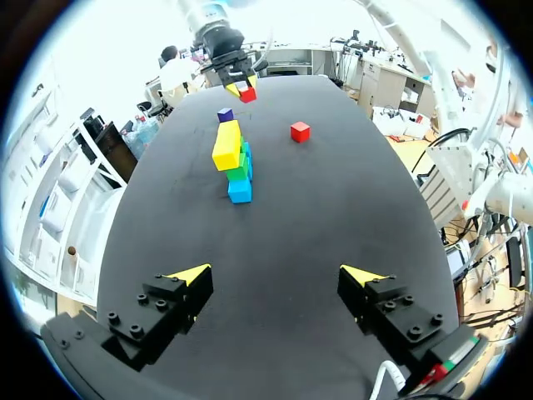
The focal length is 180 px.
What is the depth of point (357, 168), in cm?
30.8
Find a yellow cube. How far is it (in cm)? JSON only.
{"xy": [226, 149], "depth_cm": 22.7}
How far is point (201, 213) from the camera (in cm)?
27.9
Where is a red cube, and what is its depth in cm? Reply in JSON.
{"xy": [301, 131], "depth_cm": 33.5}
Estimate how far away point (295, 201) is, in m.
0.278
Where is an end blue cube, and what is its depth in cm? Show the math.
Position in the image: (239, 189)
Edges: (238, 180), (241, 202)
Span in pixels = √((241 − 238)² + (202 − 180)²) = 22 px
Physical span ≈ 3.4 cm
Depth = focal length × physical span ÷ span in pixels = 180 × 3.4 ÷ 22 = 27.8 cm
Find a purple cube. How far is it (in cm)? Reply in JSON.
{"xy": [225, 114], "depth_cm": 41.4}
